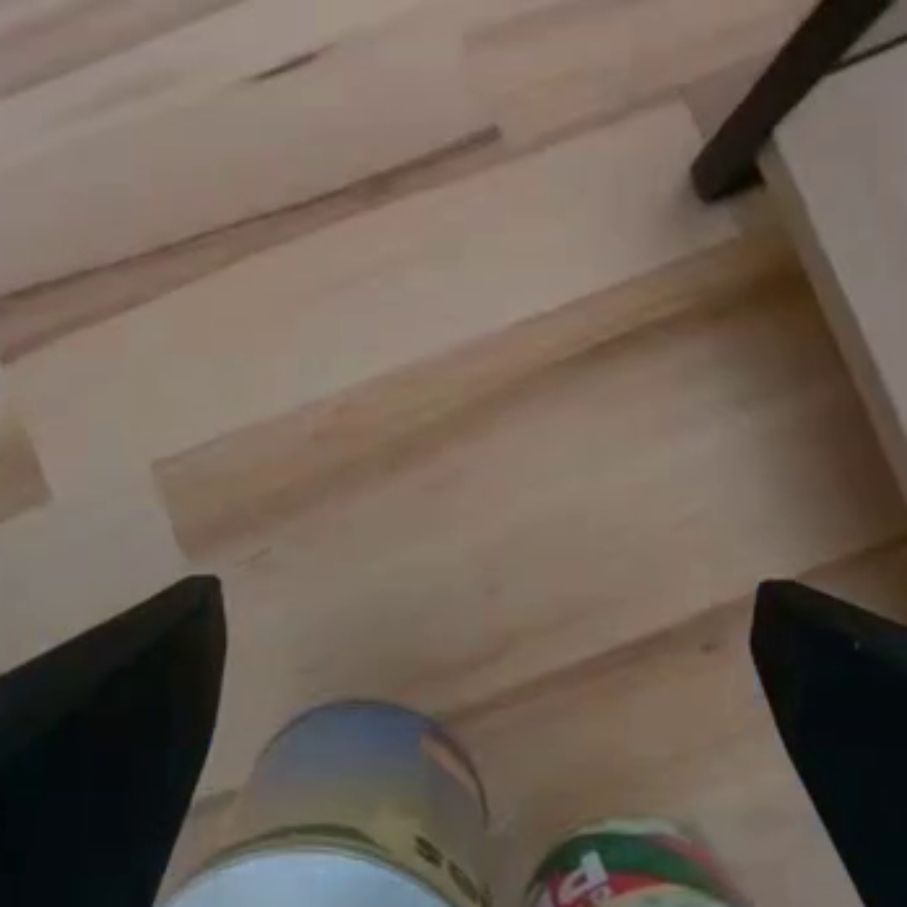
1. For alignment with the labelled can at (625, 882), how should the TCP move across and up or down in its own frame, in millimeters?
Move the gripper 36 mm to the right and 101 mm down.
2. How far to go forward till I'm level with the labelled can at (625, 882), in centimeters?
5.6 cm forward.
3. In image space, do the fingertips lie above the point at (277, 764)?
Yes.
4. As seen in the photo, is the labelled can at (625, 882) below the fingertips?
Yes.
